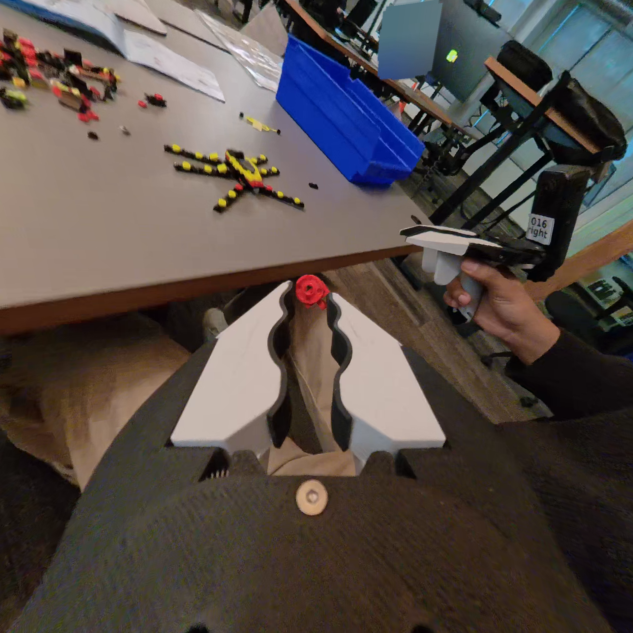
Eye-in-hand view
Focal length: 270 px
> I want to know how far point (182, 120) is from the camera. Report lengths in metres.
0.352 metres.
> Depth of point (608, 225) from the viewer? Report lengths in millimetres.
4696 millimetres.
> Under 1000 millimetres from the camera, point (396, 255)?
Yes
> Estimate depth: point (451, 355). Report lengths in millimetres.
I'd say 1706 millimetres.
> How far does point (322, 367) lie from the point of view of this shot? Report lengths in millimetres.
About 412 millimetres from the camera.
